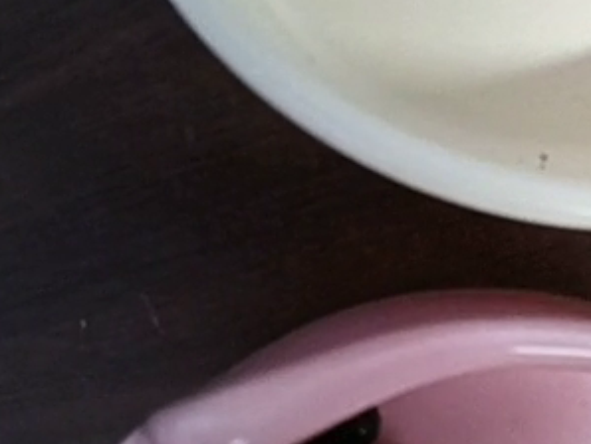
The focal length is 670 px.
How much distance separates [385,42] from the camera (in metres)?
0.092

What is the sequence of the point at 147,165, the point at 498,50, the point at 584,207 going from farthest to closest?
the point at 147,165, the point at 498,50, the point at 584,207

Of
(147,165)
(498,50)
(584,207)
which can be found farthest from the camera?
(147,165)

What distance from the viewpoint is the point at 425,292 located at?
4.12 inches

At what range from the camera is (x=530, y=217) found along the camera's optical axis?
6.5 centimetres

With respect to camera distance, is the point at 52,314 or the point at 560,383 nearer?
the point at 560,383

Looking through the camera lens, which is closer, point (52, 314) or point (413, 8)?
point (413, 8)

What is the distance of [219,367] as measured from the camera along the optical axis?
11.4cm

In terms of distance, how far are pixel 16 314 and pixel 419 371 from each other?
0.291 ft

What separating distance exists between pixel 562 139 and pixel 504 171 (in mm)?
25

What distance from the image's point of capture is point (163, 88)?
112 millimetres

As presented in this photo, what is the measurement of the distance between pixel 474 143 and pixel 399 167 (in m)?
0.012

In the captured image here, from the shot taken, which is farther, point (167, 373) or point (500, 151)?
point (167, 373)

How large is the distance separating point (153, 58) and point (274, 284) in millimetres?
44

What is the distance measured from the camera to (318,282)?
109 mm

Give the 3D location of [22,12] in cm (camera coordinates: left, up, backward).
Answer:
(5.3, 4.0, -11.8)

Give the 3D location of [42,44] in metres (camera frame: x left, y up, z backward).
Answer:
(0.048, 0.033, -0.117)

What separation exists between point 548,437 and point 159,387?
0.067 meters

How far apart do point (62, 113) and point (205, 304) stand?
0.143ft

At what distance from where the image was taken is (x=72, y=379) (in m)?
0.121

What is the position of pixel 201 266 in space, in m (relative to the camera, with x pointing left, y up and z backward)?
(0.016, -0.008, -0.113)

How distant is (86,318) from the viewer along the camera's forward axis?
0.390ft

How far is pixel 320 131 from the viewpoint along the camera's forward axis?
0.226 ft
